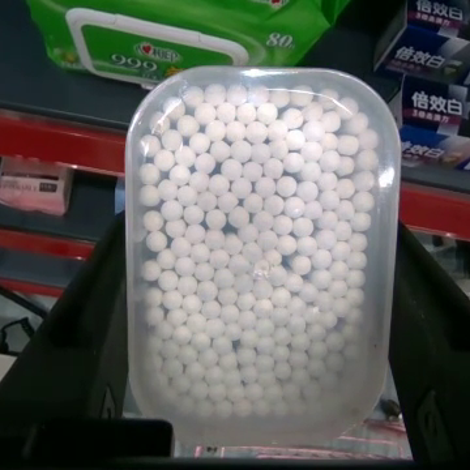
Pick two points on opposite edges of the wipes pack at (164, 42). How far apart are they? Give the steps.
Real span ≈ 18.6 cm
Opposite edges: (46, 42), (313, 42)
Span in pixels = 313 - 46 = 267 px
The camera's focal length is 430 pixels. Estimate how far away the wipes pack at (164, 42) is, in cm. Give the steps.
Depth = focal length * real span / span in pixels = 430 * 18.6 / 267 = 30.0 cm
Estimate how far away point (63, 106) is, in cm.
33.2
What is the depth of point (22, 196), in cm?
71.1
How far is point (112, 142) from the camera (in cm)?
33.7
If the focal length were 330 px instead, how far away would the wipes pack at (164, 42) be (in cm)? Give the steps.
Depth = focal length * real span / span in pixels = 330 * 18.6 / 267 = 23.0 cm
